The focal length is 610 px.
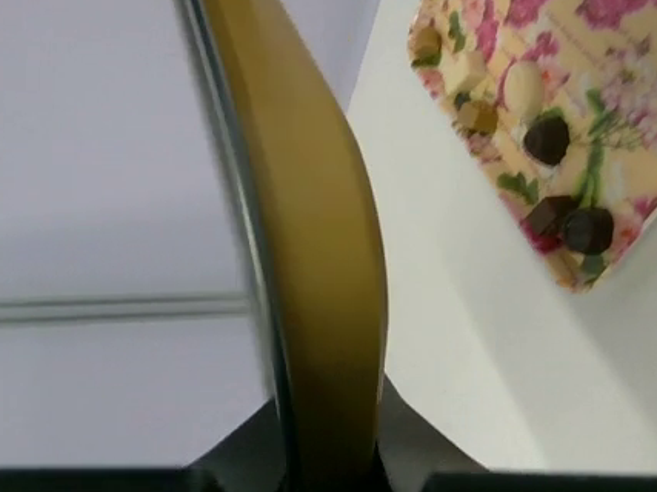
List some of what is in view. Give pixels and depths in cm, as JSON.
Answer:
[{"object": "loose chocolate", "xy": [546, 137], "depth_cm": 36.2}, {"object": "floral tray", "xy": [656, 11], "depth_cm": 30.4}]

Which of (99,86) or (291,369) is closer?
(291,369)

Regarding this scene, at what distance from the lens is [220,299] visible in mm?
892

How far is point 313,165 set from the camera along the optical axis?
0.228 feet

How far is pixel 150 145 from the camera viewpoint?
0.691 meters

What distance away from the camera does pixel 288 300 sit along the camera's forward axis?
0.068 m

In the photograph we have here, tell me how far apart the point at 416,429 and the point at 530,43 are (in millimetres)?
359

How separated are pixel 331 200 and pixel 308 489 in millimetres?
36

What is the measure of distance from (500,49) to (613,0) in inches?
3.89

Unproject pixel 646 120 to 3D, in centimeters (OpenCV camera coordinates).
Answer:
(16.4, -6.4, 30.8)

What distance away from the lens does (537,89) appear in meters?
0.381

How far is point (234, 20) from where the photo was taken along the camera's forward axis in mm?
70

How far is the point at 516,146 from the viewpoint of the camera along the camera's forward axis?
0.409 m

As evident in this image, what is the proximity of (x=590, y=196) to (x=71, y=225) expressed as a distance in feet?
1.984

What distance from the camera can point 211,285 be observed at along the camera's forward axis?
2.873 feet

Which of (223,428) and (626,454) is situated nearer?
(626,454)

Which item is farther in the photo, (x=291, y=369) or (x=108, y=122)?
(x=108, y=122)

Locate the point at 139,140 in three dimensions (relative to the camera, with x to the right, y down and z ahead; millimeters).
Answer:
(-209, -116, 684)
